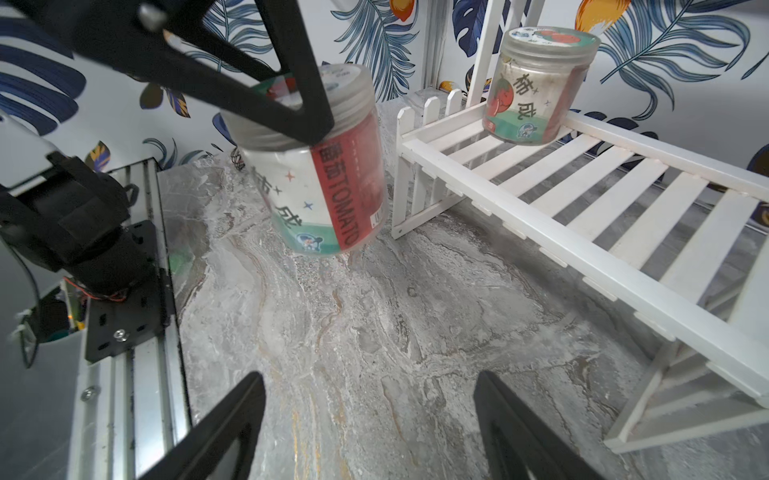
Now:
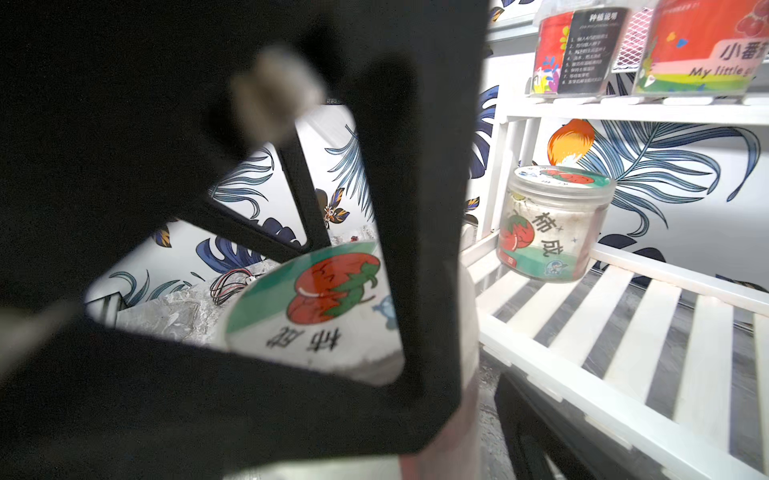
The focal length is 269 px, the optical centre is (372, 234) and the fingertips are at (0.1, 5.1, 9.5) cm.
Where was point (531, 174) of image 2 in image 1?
[524, 34]
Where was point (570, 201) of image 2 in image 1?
[548, 61]
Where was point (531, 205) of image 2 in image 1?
[515, 66]
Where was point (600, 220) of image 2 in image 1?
[576, 83]
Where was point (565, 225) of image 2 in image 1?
[541, 87]
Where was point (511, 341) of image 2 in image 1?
[468, 179]
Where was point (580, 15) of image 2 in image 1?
out of view
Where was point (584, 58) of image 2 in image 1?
out of view
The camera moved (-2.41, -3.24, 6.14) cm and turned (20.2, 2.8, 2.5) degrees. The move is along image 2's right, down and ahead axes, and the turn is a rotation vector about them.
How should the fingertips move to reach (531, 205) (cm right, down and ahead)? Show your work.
Match in image 1: (515, 66)
Lens distortion: small
With the camera's turn undone = (515, 66) rotated by (-20.2, -2.8, -2.5) degrees = (476, 175)
Shift in x = 476 - 531 = -55 px
Pixels from centre = 476 - 372 = 104 px
Depth = (focal length * move right - pixels from centre * move ahead) / shift = (269 * (-2.41) - 104 * 6.14) / (-55) = (-648.29 - 638.56) / (-55) = -1286.85 / (-55) = 23.4 cm
Right of the camera ≈ 13.9 cm
Down from the camera ≈ -2.4 cm
Offset = (right, down, depth) - fingertips = (13.9, -2.4, 23.4) - (0.1, 5.1, 9.5) = (13.8, -7.5, 13.9) cm
Between the fingers? no
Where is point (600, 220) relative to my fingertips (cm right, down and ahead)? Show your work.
Match in image 1: (576, 83)
Lens distortion: small
With the camera's turn undone = (576, 83) rotated by (-20.2, -2.8, -2.5) degrees = (530, 187)
Shift in x = 530 - 600 = -70 px
Pixels from centre = 530 - 372 = 158 px
Depth = (focal length * move right - pixels from centre * move ahead) / shift = (269 * (-2.41) - 158 * 6.14) / (-70) = (-648.29 - 970.12) / (-70) = -1618.41 / (-70) = 23.1 cm
Right of the camera = (x - centre x) * depth / focal length = (600 - 372) * 23.1 / 269 = 19.6 cm
Down from the camera = (y - centre y) * depth / focal length = (220 - 234) * 23.1 / 269 = -1.2 cm
Offset = (right, down, depth) - fingertips = (19.6, -1.2, 23.1) - (0.1, 5.1, 9.5) = (19.5, -6.3, 13.6) cm
Between the fingers? no
